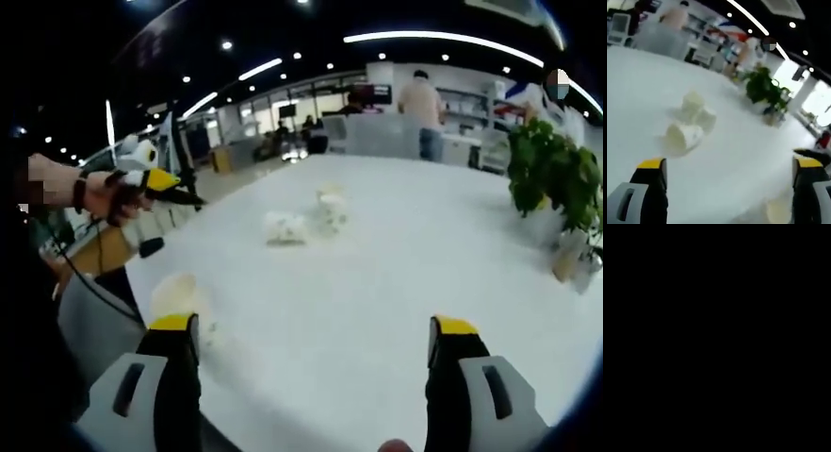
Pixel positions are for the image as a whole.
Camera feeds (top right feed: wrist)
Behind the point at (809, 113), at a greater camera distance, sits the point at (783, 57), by 167 cm.
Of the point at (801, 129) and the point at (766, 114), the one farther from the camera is the point at (801, 129).
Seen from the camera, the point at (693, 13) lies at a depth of 346 cm.
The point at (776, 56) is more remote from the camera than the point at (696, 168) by 508 cm.
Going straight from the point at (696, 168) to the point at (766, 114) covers 70 cm.
